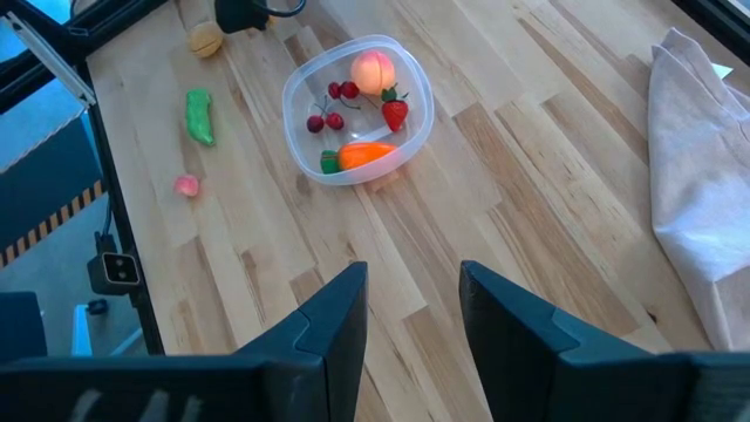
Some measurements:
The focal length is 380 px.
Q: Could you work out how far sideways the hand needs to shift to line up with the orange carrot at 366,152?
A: That's 3.0 centimetres left.
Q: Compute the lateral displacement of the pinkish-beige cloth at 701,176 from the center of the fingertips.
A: Maybe 29.9 centimetres right.
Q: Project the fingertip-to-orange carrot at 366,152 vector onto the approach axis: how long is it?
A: 34.2 centimetres forward.
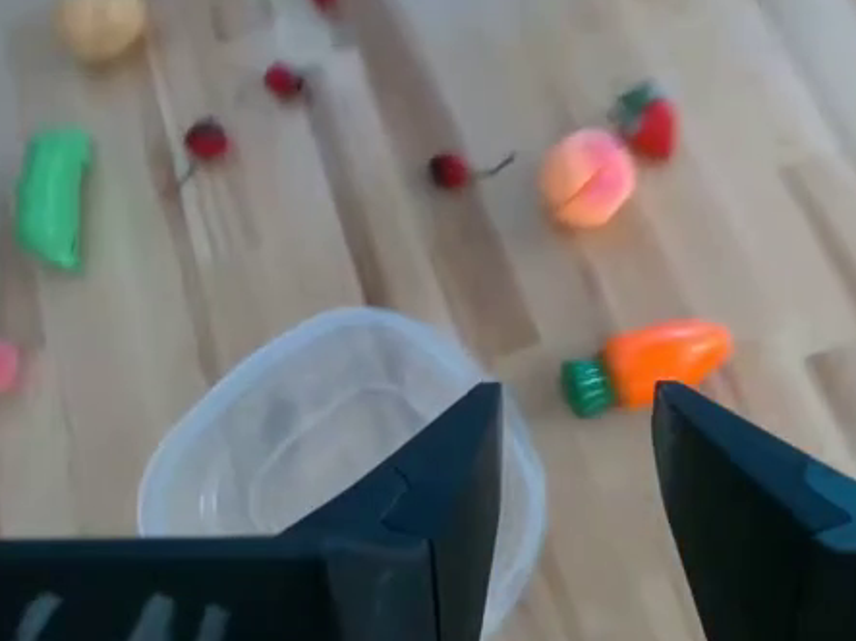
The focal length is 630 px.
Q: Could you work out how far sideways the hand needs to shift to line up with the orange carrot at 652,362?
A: That's 5.6 centimetres right.
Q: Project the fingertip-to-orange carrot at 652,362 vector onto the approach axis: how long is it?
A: 19.9 centimetres forward.
